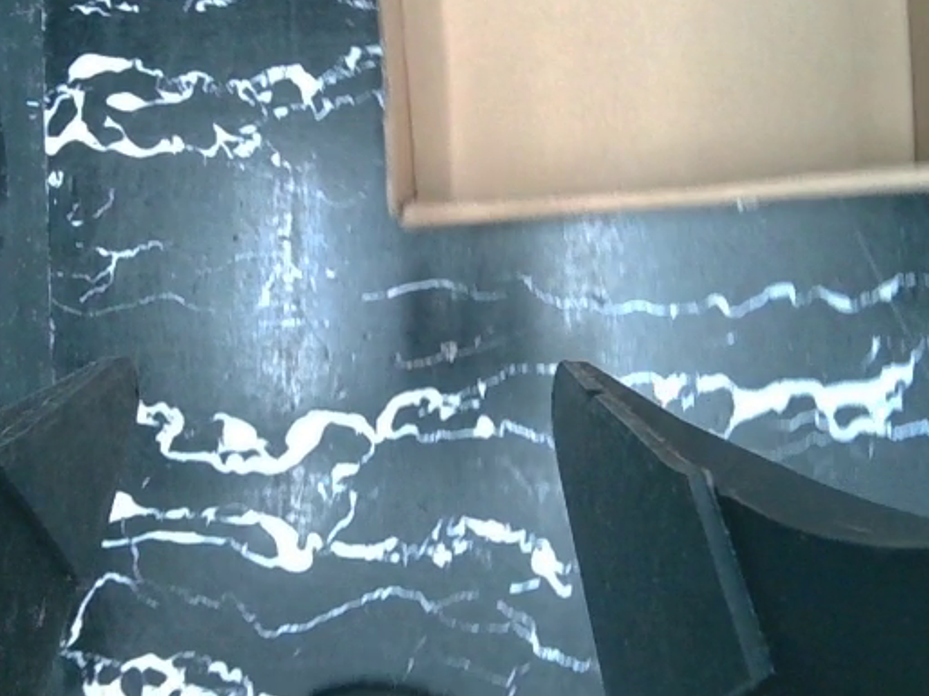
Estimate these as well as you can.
Q1. find the forward offset of the box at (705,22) from the fingertips along the approach axis
(1) 677 millimetres (2) 167 millimetres (3) 337 millimetres
A1. (2) 167 millimetres

Q2. How far should you strafe to line up with the box?
(1) right: 127 millimetres (2) left: 127 millimetres
A2. (1) right: 127 millimetres

